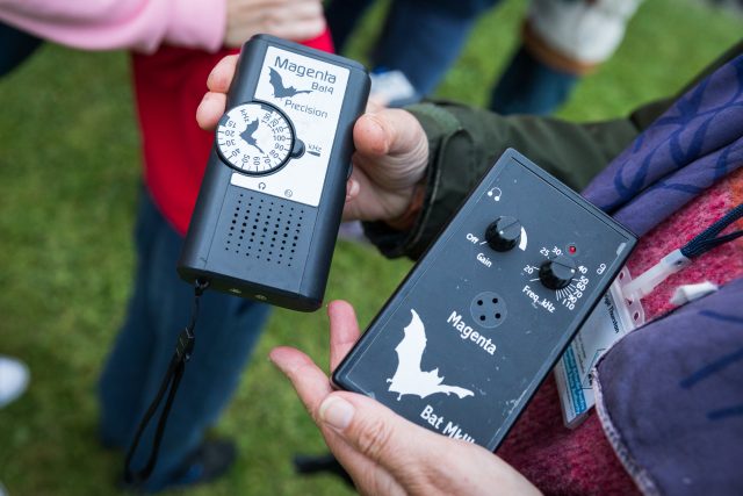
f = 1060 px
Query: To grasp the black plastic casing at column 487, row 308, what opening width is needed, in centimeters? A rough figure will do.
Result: ~8 cm
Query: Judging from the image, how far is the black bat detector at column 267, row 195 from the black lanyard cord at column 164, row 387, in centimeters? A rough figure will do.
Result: ~10 cm
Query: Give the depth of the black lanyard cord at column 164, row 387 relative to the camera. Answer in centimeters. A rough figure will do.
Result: ~50 cm
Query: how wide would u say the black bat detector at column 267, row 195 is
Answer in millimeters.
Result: ~65 mm
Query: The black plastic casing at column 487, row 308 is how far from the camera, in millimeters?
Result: ~475 mm
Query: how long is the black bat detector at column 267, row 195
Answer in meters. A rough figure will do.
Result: ~0.22 m
